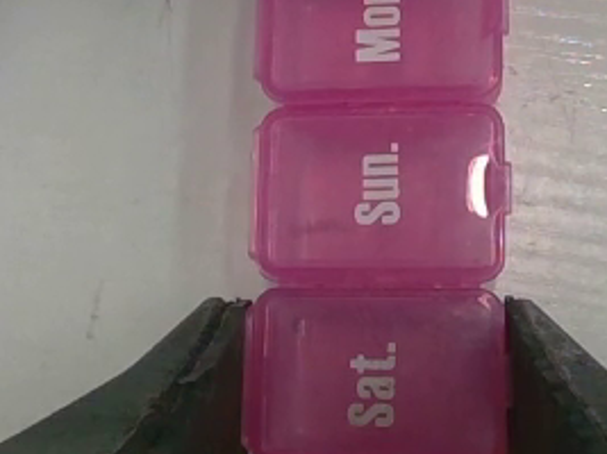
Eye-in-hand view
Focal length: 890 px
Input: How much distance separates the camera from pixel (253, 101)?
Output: approx. 0.166 m
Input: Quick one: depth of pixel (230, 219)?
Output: approx. 0.164 m
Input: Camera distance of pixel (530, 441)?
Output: approx. 0.115 m
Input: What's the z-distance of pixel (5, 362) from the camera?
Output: approx. 0.169 m
